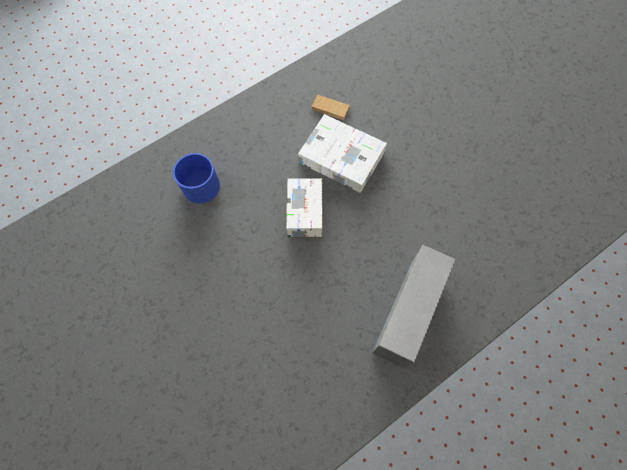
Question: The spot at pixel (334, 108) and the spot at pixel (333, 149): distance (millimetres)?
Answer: 101

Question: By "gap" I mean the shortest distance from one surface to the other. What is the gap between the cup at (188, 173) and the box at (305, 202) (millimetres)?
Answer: 118

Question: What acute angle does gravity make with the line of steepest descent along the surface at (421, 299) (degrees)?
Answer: 90

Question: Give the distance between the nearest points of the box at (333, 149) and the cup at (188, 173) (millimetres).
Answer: 140

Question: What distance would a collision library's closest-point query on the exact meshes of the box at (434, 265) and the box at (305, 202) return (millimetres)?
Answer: 147

